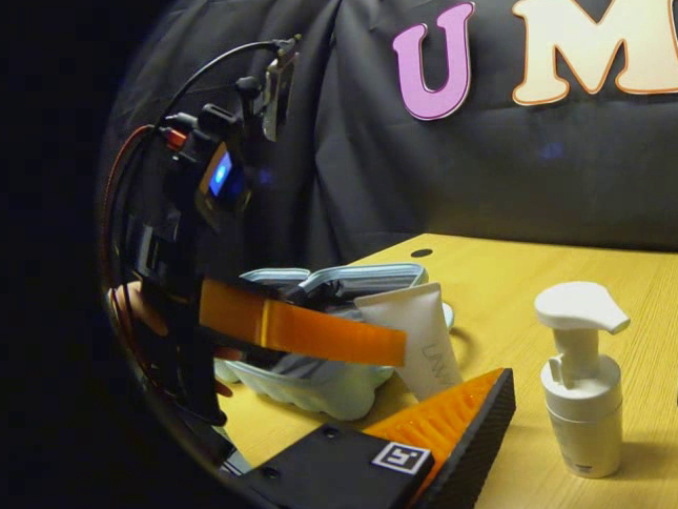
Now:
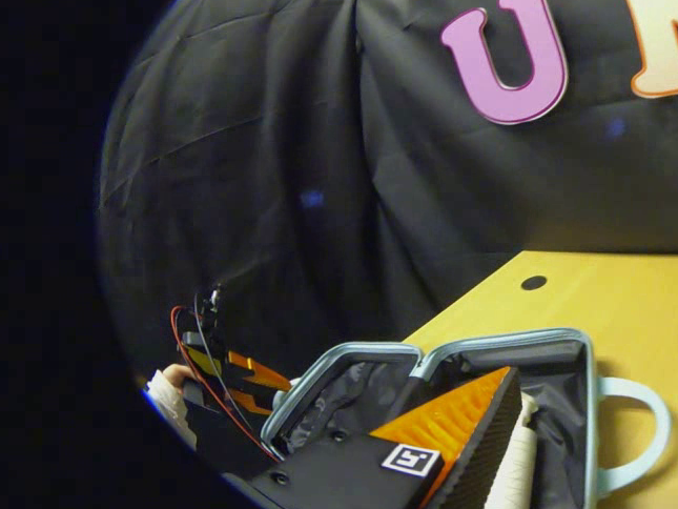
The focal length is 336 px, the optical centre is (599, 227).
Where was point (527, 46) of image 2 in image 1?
[447, 59]
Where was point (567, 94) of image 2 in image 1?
[467, 99]
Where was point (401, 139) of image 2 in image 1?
[346, 124]
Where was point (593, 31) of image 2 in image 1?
[500, 49]
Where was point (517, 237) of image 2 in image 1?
[421, 220]
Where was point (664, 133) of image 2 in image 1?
[534, 134]
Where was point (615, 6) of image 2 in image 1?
[518, 31]
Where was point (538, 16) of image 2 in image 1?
[459, 36]
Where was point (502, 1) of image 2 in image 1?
[439, 20]
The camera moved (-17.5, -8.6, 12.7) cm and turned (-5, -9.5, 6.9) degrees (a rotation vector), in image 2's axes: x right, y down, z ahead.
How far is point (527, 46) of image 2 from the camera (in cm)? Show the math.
Same point in image 1: (447, 59)
Lens distortion: too large to triangulate
Depth ~ 55.7 cm
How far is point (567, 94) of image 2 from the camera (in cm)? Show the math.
Same point in image 1: (467, 99)
Lens distortion: too large to triangulate
Depth ~ 58.9 cm
